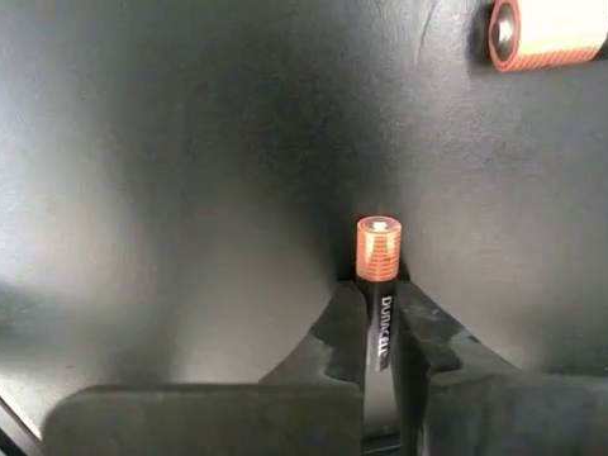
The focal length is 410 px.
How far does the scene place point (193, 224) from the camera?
0.101 m

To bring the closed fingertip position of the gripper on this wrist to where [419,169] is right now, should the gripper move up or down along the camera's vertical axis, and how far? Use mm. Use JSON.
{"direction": "up", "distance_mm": 32}

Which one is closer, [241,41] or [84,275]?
[241,41]

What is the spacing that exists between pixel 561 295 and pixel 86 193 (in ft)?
0.413

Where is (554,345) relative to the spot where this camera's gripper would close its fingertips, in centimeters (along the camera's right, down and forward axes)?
(6.0, 1.7, 1.2)

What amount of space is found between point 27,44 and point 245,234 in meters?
0.058

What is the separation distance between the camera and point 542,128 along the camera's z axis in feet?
0.294

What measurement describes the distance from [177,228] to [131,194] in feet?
0.043

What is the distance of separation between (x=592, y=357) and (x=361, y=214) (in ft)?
0.295

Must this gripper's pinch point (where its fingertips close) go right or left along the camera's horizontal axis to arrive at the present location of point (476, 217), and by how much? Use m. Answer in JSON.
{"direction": "right", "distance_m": 0.027}

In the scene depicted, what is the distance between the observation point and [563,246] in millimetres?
104

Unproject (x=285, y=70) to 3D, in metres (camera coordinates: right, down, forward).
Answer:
(-0.004, -0.032, 0.084)

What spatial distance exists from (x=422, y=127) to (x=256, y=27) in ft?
0.131

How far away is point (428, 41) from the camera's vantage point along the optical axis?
3.21 inches

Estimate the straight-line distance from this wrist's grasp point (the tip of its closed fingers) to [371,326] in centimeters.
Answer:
2.2

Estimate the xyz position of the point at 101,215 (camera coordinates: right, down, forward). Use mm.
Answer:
(-48, -3, 100)

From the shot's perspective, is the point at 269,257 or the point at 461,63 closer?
the point at 461,63

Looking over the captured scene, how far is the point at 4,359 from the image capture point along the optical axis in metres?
0.122

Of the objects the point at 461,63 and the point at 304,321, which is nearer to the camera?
the point at 461,63

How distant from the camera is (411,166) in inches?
3.70

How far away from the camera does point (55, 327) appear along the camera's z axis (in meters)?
0.117

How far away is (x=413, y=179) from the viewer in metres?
0.095

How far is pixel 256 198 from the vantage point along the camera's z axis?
0.098 metres

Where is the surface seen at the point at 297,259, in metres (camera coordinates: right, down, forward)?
(-0.002, 0.008, 0.106)

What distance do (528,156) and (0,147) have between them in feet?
0.387
